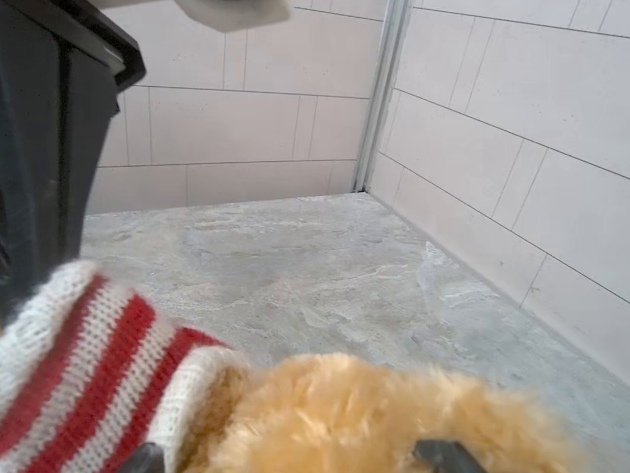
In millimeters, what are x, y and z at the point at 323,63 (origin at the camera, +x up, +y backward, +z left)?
(298, -747, -12)

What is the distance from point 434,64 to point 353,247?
341mm

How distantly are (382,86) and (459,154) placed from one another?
0.718 feet

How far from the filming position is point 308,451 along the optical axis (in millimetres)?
100

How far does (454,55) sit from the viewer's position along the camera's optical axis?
2.226 ft

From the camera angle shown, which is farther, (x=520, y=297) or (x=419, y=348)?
(x=520, y=297)

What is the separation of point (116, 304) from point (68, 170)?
0.131 feet

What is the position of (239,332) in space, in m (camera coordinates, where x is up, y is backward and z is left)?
(-0.101, -0.439, 0.085)

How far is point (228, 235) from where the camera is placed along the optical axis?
0.60 m

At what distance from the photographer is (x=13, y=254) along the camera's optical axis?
0.341 ft

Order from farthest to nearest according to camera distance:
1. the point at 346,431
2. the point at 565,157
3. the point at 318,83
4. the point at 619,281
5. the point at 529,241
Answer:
1. the point at 318,83
2. the point at 529,241
3. the point at 565,157
4. the point at 619,281
5. the point at 346,431

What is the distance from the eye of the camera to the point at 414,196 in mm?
784

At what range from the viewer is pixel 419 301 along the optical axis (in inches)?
21.67

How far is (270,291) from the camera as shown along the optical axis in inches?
20.14

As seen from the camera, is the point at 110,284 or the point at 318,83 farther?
the point at 318,83

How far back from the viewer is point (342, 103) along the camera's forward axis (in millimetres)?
802

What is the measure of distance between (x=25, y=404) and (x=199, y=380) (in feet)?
0.15

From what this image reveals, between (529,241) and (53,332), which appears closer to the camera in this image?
(53,332)

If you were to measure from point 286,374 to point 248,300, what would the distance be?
1.240ft

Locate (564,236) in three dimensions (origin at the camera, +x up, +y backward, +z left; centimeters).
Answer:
(-0.1, -55.6, -33.2)

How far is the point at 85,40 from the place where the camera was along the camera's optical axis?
4.89 inches

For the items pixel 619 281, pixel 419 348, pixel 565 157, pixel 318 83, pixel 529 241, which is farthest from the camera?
pixel 318 83

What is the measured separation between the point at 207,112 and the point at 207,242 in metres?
0.24
